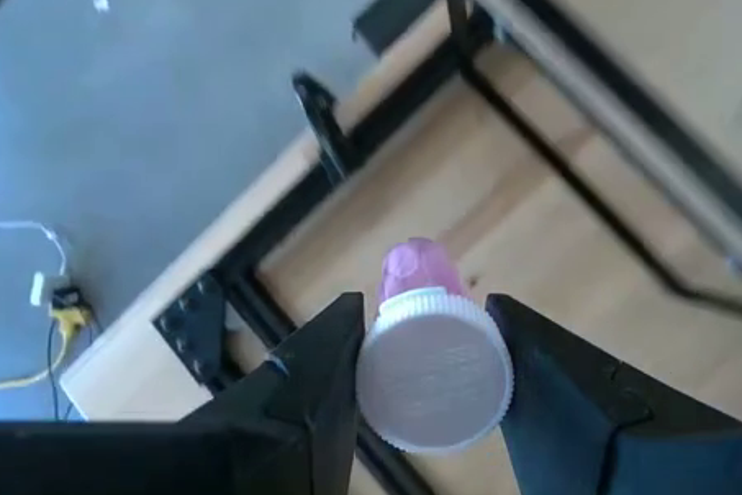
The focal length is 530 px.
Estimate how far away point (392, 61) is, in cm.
36.3
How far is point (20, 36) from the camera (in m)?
1.467
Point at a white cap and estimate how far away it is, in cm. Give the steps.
Location: (467, 358)
Endpoints: (434, 289), (434, 453)
Apparent size = 453 − 289 = 164 px
Physical size ≈ 2.8 cm
Depth = focal length × physical size / apparent size = 530 × 2.8 / 164 = 9.0 cm
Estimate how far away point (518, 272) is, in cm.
35.1
